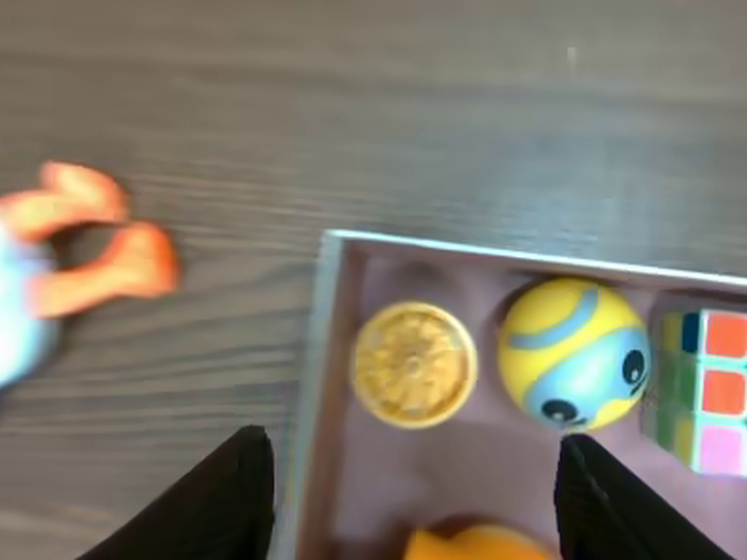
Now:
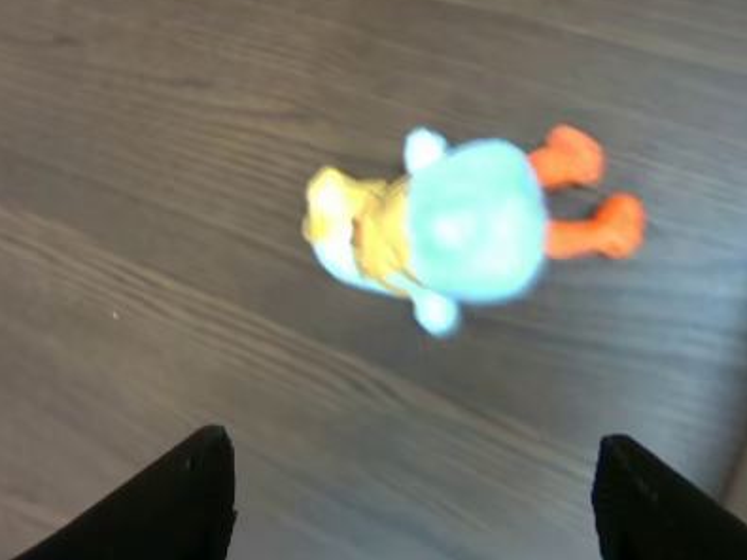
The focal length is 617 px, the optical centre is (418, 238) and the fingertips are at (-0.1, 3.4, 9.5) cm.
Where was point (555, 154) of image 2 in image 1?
[34, 200]
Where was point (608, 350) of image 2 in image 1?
[176, 399]
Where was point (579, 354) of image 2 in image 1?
[146, 411]
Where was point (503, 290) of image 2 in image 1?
[6, 371]
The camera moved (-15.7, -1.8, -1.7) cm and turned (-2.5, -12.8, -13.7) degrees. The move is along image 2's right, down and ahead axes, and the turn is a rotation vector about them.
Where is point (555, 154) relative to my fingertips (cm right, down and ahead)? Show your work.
Same point in image 1: (34, 200)
Lens distortion: small
Corrected for the turn = (34, 200) rotated by (2.5, 12.8, 13.7) degrees = (222, 112)
Shift in x = 222 - 555 = -333 px
Pixels from centre = 222 - 418 = -196 px
Depth = (focal length * move right - pixels from centre * move ahead) / shift = (617 * (-15.7) - (-196) * (-1.7)) / (-333) = (-9686.9 - 333.2) / (-333) = -10020.1 / (-333) = 30.1 cm
Right of the camera = (x - centre x) * depth / focal length = (555 - 418) * 30.1 / 617 = 6.7 cm
Down from the camera = (y - centre y) * depth / focal length = (154 - 238) * 30.1 / 617 = -4.1 cm
From the fingertips = (right, down, depth) - fingertips = (6.7, -4.1, 30.1) - (-0.1, 3.4, 9.5) = (6.8, -7.5, 20.6) cm
Is that point where the fingertips would close? no
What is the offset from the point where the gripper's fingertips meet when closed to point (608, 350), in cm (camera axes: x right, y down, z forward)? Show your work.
Same point in image 1: (176, 399)
Lens distortion: small
Corrected for the turn = (176, 399) rotated by (2.5, 12.8, 13.7) degrees = (299, 320)
Shift in x = 299 - 608 = -309 px
Pixels from centre = 299 - 418 = -119 px
Depth = (focal length * move right - pixels from centre * move ahead) / shift = (617 * (-15.7) - (-119) * (-1.7)) / (-309) = (-9686.9 - 202.3) / (-309) = -9889.2 / (-309) = 32.0 cm
Right of the camera = (x - centre x) * depth / focal length = (608 - 418) * 32.0 / 617 = 9.9 cm
Down from the camera = (y - centre y) * depth / focal length = (350 - 238) * 32.0 / 617 = 5.8 cm
From the fingertips = (right, down, depth) - fingertips = (9.9, 5.8, 32.0) - (-0.1, 3.4, 9.5) = (10.0, 2.4, 22.5) cm
Is that point where the fingertips would close? no
